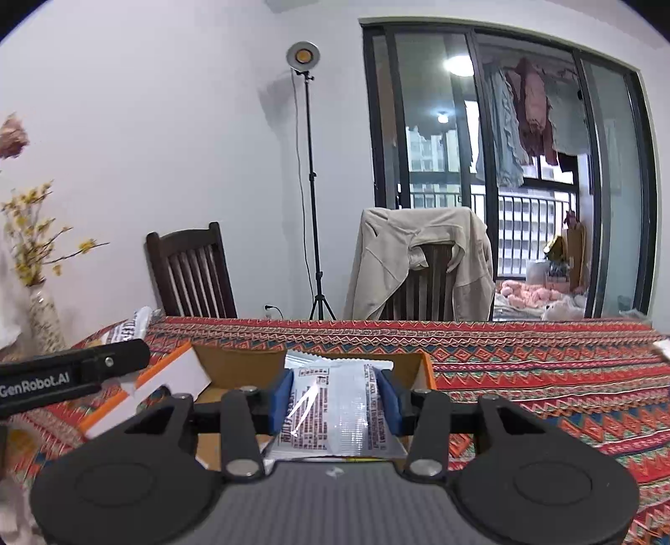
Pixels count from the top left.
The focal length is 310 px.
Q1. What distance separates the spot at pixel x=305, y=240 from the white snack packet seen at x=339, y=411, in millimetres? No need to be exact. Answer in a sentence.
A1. It's about 1697 mm.

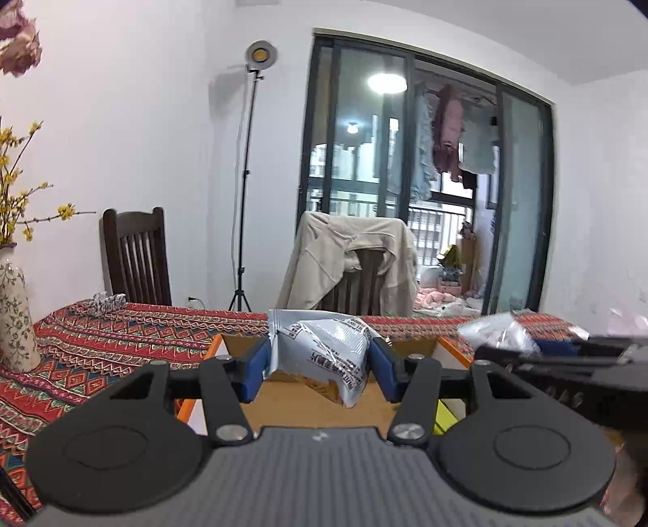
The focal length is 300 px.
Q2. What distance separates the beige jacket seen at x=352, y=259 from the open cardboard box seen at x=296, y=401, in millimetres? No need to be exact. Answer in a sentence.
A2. It's about 911 mm.

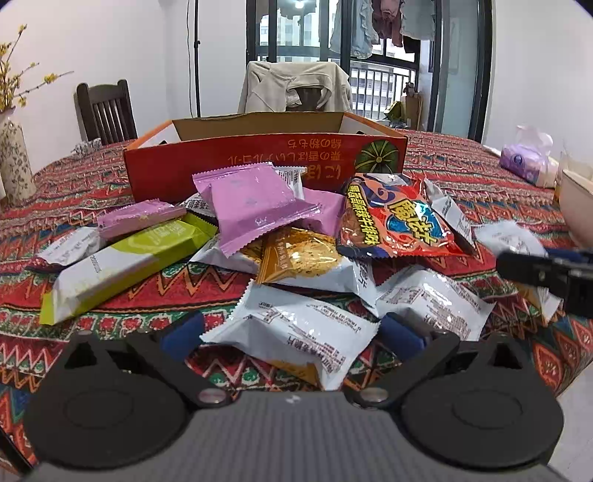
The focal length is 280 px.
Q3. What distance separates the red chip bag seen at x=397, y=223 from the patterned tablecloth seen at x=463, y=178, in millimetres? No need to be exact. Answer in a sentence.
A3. It's about 308 mm.

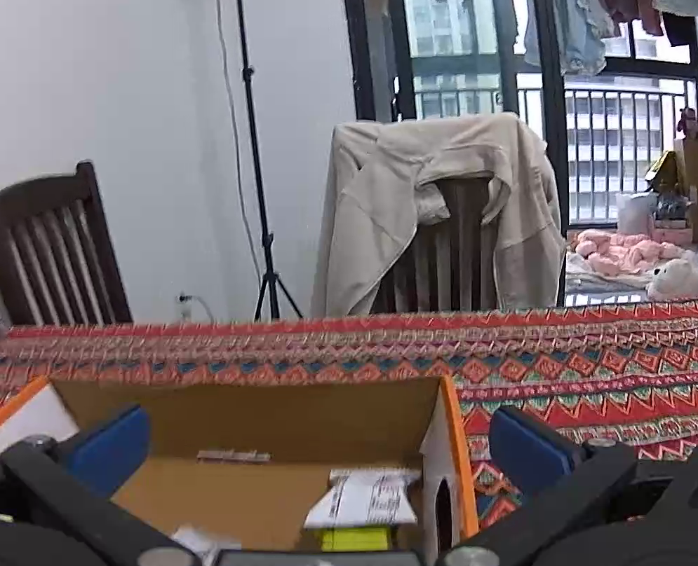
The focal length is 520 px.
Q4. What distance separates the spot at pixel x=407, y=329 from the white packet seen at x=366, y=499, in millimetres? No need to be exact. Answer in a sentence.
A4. It's about 319 mm.

